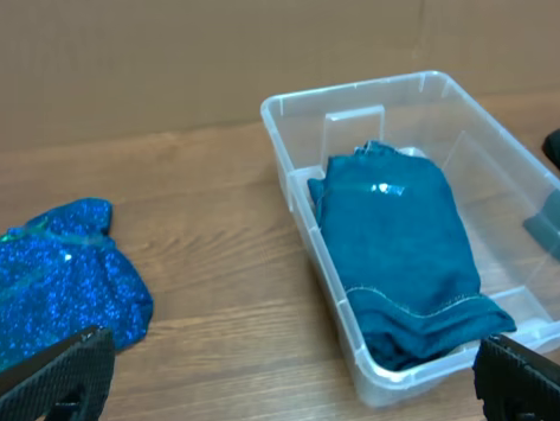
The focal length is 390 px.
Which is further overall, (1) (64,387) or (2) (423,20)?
(2) (423,20)

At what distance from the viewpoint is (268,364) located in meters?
0.413

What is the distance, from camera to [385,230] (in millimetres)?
434

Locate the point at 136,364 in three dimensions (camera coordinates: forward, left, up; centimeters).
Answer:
(42.2, 15.5, -16.7)

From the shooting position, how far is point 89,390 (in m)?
0.087

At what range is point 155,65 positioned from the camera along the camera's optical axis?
61.9 cm

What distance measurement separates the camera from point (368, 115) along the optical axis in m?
0.550

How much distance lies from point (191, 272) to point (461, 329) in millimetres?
322

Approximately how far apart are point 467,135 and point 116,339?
495 millimetres

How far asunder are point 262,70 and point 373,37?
194 millimetres

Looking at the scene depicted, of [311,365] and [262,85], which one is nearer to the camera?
[311,365]

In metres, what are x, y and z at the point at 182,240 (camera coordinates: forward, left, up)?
(0.533, 0.132, -0.041)

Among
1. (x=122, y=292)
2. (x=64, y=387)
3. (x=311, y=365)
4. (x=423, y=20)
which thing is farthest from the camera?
(x=423, y=20)

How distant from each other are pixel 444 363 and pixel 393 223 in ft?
0.637

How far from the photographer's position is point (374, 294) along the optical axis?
33.9 cm

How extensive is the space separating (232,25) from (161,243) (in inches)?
13.54

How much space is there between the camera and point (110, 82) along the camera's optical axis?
628 mm

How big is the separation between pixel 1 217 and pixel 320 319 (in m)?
0.488

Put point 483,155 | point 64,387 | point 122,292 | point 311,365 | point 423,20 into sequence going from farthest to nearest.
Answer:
point 423,20 > point 483,155 > point 122,292 > point 311,365 > point 64,387

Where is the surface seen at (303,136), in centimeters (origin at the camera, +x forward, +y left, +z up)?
(55.3, -3.5, 10.5)

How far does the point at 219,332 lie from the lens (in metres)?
0.441

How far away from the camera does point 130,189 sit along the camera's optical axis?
1.985 feet
